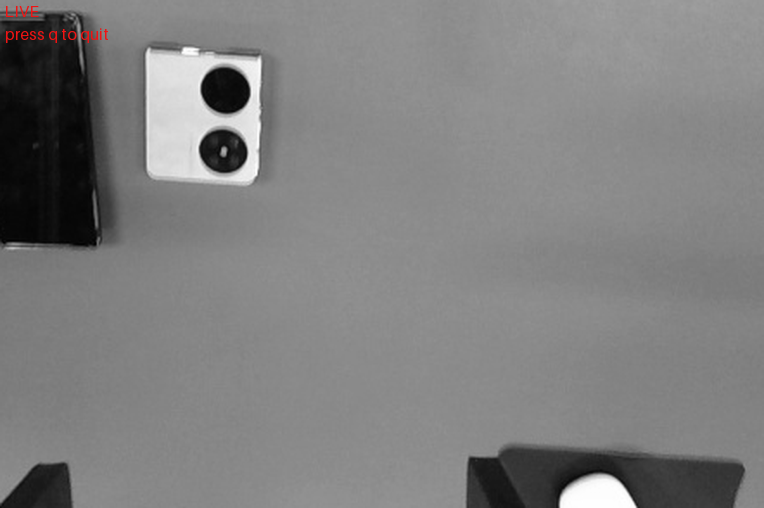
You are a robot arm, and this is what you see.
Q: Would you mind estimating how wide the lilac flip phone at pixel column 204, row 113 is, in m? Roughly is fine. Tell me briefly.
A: I'd put it at 0.08 m.
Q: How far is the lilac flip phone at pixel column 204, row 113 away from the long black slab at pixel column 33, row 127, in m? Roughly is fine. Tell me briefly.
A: About 0.11 m apart.
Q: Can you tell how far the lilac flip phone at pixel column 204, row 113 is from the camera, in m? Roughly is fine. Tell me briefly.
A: Roughly 0.44 m.
